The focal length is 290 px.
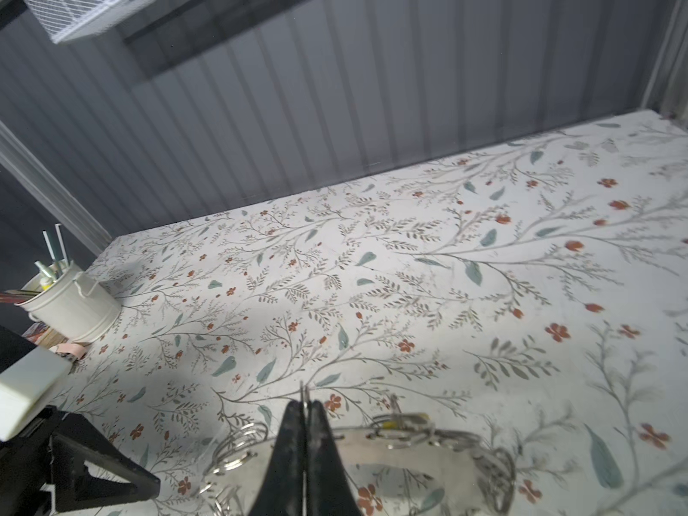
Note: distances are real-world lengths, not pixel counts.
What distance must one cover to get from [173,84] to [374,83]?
0.362 meters

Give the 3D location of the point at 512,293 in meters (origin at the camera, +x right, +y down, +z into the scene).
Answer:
(0.167, 0.034, 0.318)

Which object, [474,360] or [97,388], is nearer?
[474,360]

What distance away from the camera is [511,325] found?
11.66 inches

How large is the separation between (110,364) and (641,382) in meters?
0.600

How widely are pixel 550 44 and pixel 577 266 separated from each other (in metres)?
0.318

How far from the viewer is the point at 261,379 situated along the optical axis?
324 mm

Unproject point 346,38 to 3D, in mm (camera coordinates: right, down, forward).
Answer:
(1, -314, 440)

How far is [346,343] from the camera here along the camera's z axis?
32.7cm

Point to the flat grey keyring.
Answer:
(400, 450)

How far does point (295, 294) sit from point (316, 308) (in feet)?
0.143

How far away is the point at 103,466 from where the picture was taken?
0.598 feet

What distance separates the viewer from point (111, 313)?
1.543 ft

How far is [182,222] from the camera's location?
0.667 meters

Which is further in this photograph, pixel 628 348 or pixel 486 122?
pixel 486 122

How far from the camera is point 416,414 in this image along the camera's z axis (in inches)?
10.33

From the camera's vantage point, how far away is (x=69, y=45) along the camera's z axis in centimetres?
45.0

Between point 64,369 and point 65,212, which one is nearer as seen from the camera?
point 64,369
